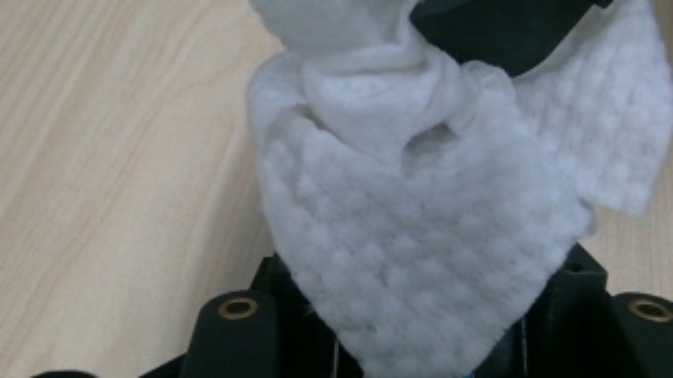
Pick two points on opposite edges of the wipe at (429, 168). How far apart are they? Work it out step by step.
Real size ≈ 5.5 cm
Endpoints: (259, 184), (667, 148)
Size in the image = √((667 - 259)² + (184 - 148)²) = 410 px
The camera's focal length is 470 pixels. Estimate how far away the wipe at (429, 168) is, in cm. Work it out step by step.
Distance from the camera = focal length × real size / size in the image = 470 × 5.5 / 410 = 6.3 cm
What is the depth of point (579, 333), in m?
0.063
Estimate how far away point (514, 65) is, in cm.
6.6
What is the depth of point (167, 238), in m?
0.144
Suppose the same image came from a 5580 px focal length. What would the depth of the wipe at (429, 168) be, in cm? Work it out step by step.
Distance from the camera = focal length × real size / size in the image = 5580 × 5.5 / 410 = 74.9 cm
